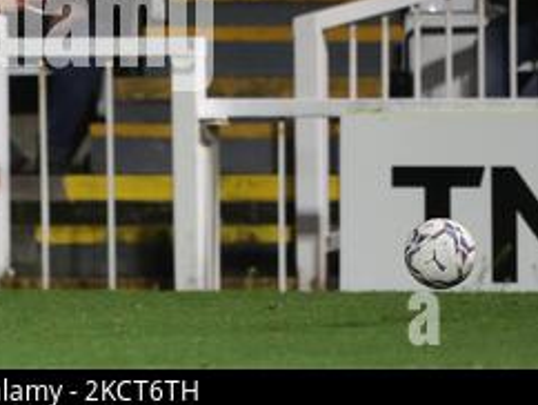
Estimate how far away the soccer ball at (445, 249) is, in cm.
1398.4
